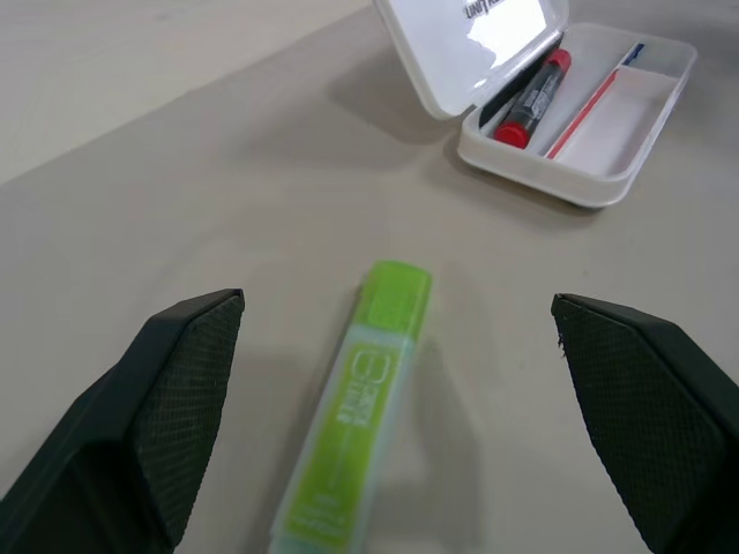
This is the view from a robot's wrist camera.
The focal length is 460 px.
Please identify which of the spot at pixel column 64, row 441 and the spot at pixel column 298, row 381 is nearest the camera.
The spot at pixel column 64, row 441
How far away from the viewer does the spot at pixel column 606, row 456 sit in centimetres?
About 8.1 cm
What is the distance between the camera and the spot at pixel column 420, row 398 in centimetres?
About 16.6 cm
Depth of the spot at pixel column 366, row 499 from the viewer in centimetres?
About 13.3 cm
Can you tell how far the spot at pixel column 607, row 349 is from the camera in centimetres?
About 8.2 cm
what's the real distance the spot at pixel column 637, row 472 to the spot at pixel column 298, row 381
Answer in centimetres.
About 12.1 cm
Give the depth of the spot at pixel column 637, row 472 relative to the camera. Answer in centimetres.
About 7.2 cm
